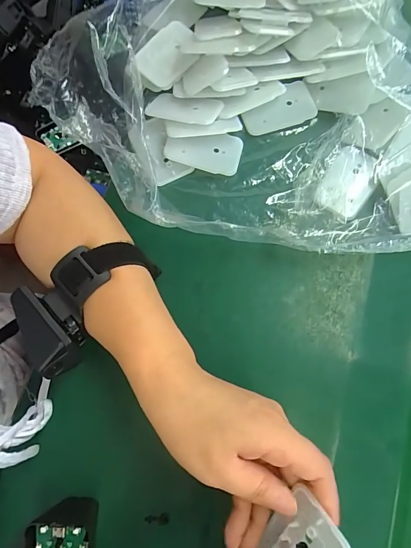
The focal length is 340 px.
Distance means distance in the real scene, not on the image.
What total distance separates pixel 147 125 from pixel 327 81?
170 mm

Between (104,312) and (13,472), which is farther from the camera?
(13,472)

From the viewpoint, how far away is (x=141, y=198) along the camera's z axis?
28.0 cm

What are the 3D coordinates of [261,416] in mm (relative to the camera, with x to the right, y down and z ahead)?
(32, 81, 193)

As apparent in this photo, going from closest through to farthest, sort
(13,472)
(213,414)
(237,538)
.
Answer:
(213,414) → (237,538) → (13,472)

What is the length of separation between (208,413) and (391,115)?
0.975 ft

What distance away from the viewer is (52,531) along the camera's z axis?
22.2cm

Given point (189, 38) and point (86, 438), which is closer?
point (86, 438)

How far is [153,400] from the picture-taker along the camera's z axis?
0.642 ft

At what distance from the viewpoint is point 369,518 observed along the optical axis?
255mm

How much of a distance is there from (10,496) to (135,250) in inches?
8.04

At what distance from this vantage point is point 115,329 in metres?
0.216

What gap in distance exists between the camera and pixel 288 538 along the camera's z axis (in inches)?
7.97

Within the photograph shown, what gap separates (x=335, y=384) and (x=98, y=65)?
33.0 cm

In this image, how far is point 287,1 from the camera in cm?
31.4

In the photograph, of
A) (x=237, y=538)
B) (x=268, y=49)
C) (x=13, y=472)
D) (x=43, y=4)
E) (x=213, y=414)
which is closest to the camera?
(x=213, y=414)

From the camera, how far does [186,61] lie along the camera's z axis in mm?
313

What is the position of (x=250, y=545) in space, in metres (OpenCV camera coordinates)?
(0.028, 0.170, 0.212)

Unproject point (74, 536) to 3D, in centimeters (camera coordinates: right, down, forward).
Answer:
(-8.5, 17.1, 22.2)

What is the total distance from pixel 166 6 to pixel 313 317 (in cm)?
30.9

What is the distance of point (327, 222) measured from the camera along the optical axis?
0.294 m

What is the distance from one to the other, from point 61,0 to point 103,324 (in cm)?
53.7

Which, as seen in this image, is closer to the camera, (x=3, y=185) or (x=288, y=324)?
(x=3, y=185)
